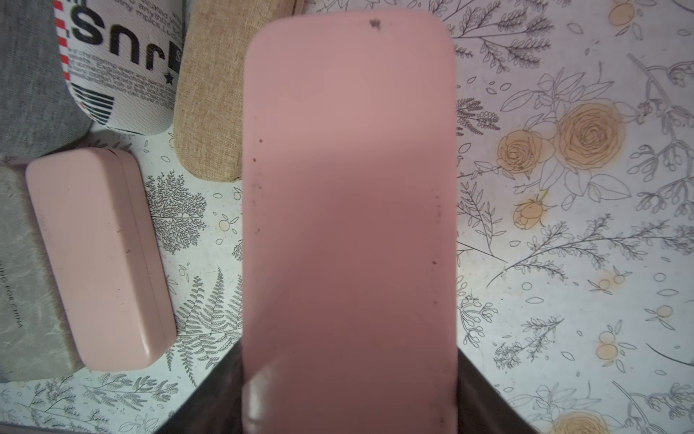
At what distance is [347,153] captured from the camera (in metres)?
0.072

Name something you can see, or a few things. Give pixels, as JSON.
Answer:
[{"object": "pink glasses case", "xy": [349, 179]}]

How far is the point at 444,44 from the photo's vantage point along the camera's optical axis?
7.1cm

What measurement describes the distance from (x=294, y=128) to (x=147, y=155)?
17.0 centimetres

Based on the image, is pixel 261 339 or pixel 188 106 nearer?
pixel 261 339

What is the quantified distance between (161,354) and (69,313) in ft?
0.243

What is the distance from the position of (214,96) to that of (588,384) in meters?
0.337

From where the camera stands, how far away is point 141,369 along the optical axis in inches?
7.72

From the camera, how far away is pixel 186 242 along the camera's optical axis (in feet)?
0.614

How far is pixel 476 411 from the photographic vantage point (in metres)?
0.065

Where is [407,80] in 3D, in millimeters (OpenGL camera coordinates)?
(19, 37, -71)

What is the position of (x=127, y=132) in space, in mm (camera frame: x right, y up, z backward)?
(-155, 54, -174)

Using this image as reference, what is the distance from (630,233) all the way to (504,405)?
202 mm

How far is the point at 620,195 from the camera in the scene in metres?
0.171

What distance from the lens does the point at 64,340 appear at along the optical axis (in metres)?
0.190

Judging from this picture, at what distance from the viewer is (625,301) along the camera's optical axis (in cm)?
18.0

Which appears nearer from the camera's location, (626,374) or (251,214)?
(251,214)
